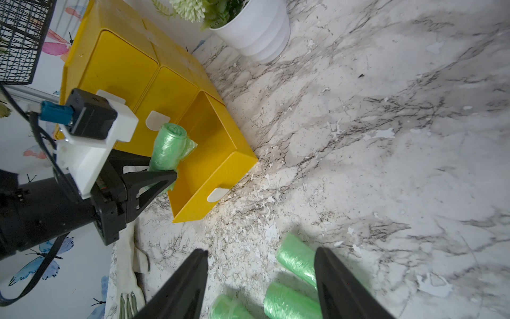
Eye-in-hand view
> In order to align with the green roll at (285, 305), should the arm translate left or right? Return JSON.
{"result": "right"}
> How far vertically does the green roll at (285, 305) sit from the gripper's forward line, in the gripper's own frame in inches? Return JSON. Positive means down.
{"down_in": 6.5}
> Given the gripper's current pointing direction, how far ahead of the fingertips is the green roll at (285, 305) in inches? Return JSON.
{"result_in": 2.4}
